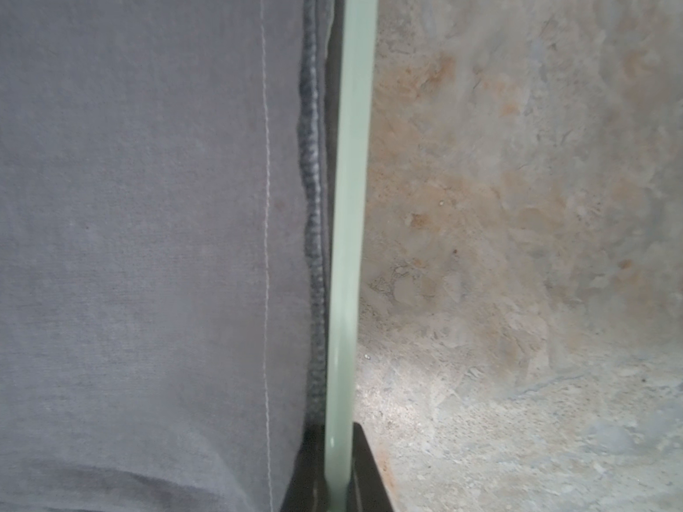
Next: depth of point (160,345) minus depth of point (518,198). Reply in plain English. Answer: I'd say -0.9 inches.
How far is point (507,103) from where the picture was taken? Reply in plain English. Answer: I'd say 5.5 inches.
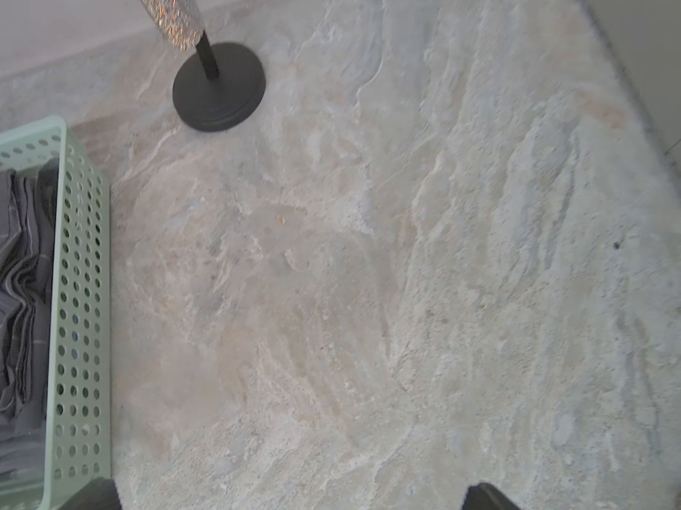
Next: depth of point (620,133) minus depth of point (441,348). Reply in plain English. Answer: I'd say 2.6 inches.
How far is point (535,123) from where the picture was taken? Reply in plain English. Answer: I'd say 15.4 inches.
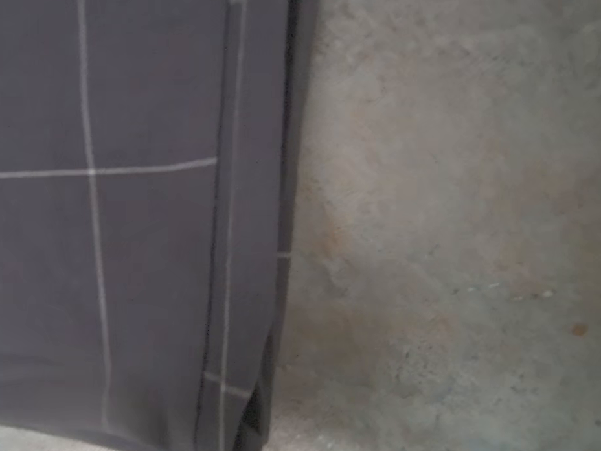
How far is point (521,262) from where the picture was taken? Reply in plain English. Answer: I'd say 5.3 inches.
